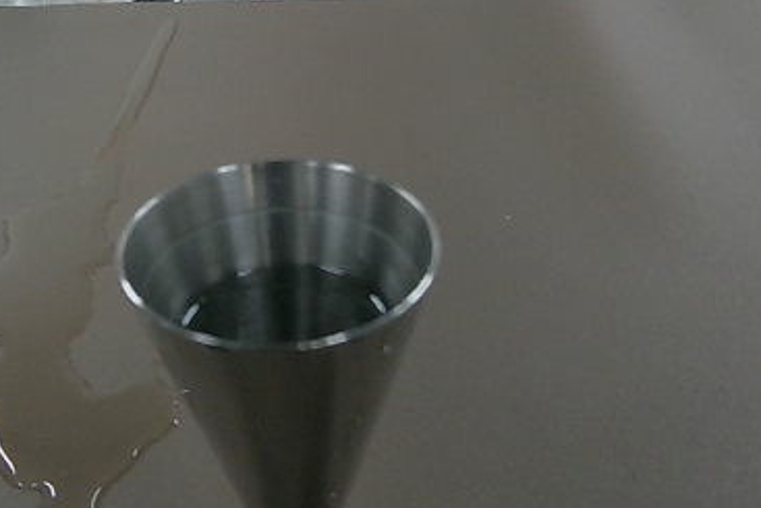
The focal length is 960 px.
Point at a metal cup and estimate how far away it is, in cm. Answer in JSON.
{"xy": [276, 276], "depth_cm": 16.0}
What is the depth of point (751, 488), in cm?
23.5
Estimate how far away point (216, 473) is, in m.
0.254
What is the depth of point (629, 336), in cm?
28.6
